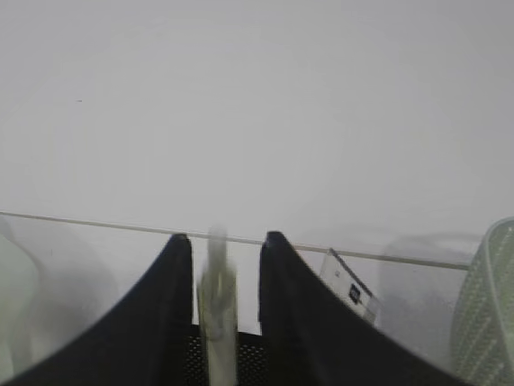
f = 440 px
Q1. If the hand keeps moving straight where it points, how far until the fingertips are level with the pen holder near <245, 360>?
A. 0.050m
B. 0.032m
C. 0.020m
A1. B

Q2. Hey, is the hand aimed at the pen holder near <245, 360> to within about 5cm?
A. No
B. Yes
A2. A

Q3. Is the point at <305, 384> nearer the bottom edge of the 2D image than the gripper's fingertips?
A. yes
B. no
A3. A

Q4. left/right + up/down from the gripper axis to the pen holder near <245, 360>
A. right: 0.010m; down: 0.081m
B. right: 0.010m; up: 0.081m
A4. A

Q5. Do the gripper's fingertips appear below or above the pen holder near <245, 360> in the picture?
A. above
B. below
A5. A

